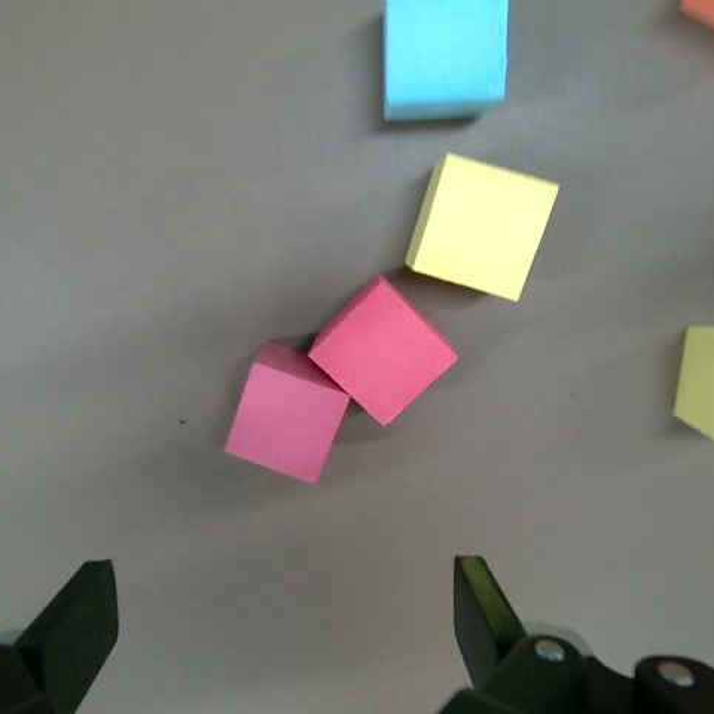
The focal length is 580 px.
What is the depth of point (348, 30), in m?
0.333
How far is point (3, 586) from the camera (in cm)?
43.9
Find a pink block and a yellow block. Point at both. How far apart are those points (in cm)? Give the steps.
Pink block: at (384, 353), depth ≈ 31.7 cm
Yellow block: at (484, 216), depth ≈ 29.7 cm
Difference in the image plane ≈ 8.6 cm
Depth difference = 31.7 − 29.7 = 2.0 cm
Straight-line distance = √(difference in the image plane² + depth difference²) = √(8.6² + 2.0²) = 8.8 cm
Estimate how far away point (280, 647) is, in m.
0.437
